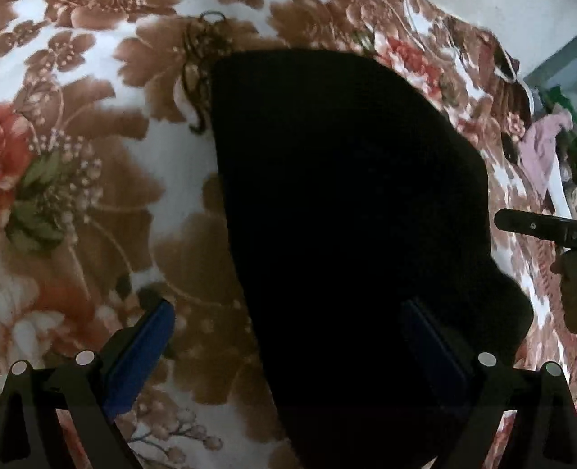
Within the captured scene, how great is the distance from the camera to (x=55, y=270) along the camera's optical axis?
13.6cm

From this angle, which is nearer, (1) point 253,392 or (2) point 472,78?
(1) point 253,392

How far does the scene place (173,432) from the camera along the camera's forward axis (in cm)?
13.6

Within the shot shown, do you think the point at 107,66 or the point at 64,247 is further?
the point at 107,66

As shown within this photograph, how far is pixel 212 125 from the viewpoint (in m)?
0.22

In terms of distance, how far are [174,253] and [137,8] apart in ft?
1.08

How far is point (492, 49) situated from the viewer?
1.725 ft

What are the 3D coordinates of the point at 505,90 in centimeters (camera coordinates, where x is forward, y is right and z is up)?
(57.9, 69.0, 44.5)

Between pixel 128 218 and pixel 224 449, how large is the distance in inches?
6.94

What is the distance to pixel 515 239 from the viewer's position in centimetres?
41.7

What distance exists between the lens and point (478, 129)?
464mm

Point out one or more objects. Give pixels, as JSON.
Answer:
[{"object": "floral blanket", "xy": [34, 152]}, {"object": "black garment", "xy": [350, 220]}, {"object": "thin white cord", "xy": [402, 22]}]

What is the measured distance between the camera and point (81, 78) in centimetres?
17.9

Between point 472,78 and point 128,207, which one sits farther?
point 472,78

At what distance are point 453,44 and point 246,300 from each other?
758mm

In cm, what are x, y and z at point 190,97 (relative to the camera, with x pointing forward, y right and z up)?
(22.2, -9.1, 12.6)

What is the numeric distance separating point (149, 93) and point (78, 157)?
0.09 m

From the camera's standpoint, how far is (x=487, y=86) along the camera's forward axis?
1.770 feet
